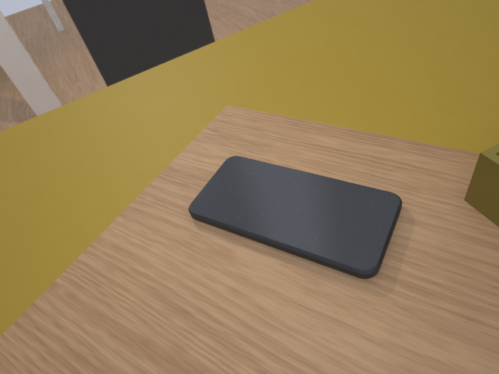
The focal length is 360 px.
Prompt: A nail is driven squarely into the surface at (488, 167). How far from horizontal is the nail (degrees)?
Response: 0 degrees

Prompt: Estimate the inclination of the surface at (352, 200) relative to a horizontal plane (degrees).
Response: 0 degrees

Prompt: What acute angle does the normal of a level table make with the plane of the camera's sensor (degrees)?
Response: 45 degrees

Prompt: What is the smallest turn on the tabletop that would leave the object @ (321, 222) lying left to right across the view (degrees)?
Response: 30 degrees

